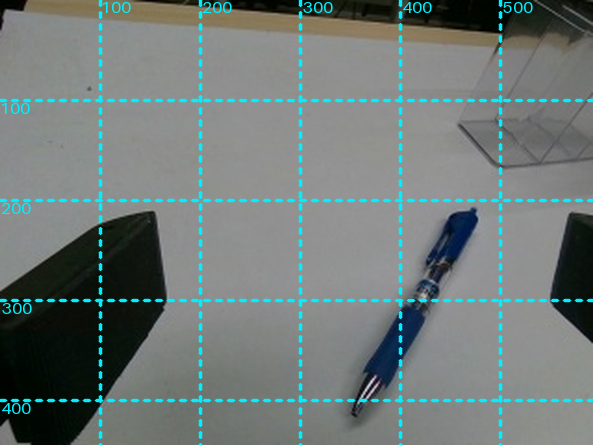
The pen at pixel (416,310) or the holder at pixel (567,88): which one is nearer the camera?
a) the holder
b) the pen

b) the pen

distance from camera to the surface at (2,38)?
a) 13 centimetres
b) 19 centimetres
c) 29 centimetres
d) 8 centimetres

c) 29 centimetres

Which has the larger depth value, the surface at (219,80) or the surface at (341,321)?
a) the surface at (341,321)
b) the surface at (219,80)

b) the surface at (219,80)

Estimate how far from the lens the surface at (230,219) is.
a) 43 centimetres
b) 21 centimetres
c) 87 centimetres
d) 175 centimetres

b) 21 centimetres

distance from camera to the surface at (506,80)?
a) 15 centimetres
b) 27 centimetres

b) 27 centimetres

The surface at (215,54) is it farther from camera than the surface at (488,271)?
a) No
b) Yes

b) Yes

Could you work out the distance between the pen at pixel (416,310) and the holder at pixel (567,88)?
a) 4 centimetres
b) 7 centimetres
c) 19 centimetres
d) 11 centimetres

c) 19 centimetres

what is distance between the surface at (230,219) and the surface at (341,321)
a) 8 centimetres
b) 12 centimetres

a) 8 centimetres

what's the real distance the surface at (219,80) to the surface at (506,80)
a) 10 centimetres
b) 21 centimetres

b) 21 centimetres

